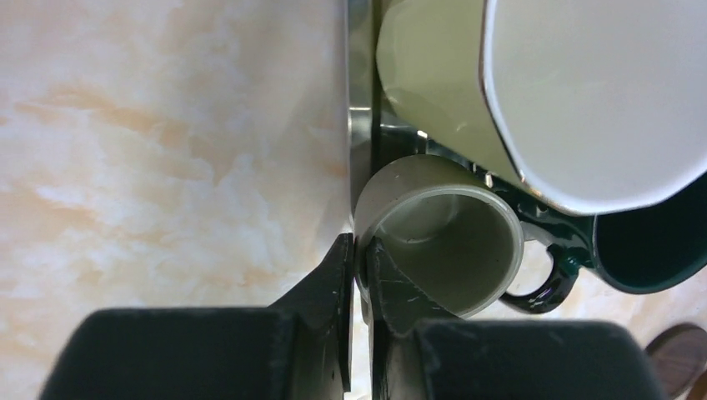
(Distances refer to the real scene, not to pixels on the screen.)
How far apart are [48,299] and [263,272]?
97 millimetres

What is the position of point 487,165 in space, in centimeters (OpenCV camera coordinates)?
(3.4, -0.9, 9.5)

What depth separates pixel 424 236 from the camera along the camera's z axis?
18.8cm

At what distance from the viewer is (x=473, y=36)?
0.075m

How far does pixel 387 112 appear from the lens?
0.178 meters

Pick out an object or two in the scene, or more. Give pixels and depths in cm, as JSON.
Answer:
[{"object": "small grey-olive mug", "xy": [443, 242], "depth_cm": 18.3}]

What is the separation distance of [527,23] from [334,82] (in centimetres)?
11.5

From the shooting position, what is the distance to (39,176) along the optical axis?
149mm

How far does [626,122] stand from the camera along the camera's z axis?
81 mm

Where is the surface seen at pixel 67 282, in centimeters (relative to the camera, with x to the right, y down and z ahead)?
(-13.5, 3.8, 16.5)

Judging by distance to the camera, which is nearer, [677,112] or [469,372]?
[469,372]

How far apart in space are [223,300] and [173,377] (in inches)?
6.87

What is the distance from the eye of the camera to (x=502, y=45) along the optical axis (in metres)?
0.069

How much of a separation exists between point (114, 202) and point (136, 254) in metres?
0.027

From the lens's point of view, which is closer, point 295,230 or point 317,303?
point 317,303

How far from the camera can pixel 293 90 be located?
0.167 metres

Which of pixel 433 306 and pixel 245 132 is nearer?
pixel 433 306

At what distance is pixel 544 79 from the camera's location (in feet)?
0.236
